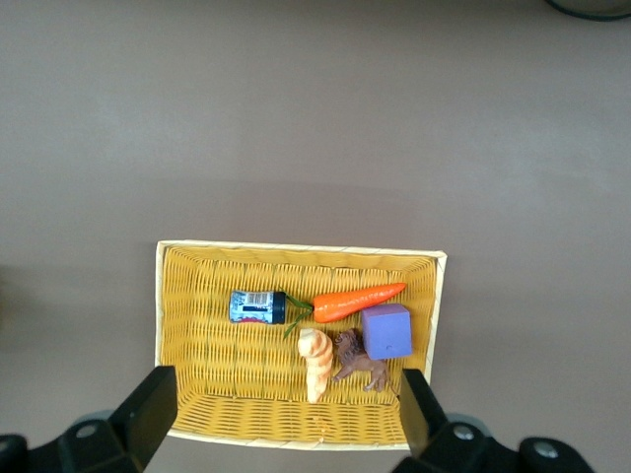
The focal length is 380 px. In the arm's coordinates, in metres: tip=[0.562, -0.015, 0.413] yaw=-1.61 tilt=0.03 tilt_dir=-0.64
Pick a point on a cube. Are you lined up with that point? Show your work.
Cube: at (385, 331)
Going straight down, the gripper lands at: (302, 257)
Gap right in the image ≈ 0.114 m
Gap up in the image ≈ -0.103 m
Image right, in the arm's axes = (cos(yaw), sin(yaw)) = (cos(-1.61), sin(-1.61)) = (-0.039, -0.999)
Image up, in the arm's axes = (-sin(yaw), cos(yaw)) = (0.999, -0.039)
Move = gap right × image right + gap up × image up = 0.114 × (-0.039, -0.999) + (-0.103) × (0.999, -0.039) = (-0.107, -0.110) m
New position = tip + move = (0.562, -0.015) + (-0.107, -0.110) = (0.455, -0.125) m
Length of the move = √((-0.107)² + (-0.110)²) = 0.153 m
Lined up (within 0.02 m)? 0.153 ≥ 0.02, so no
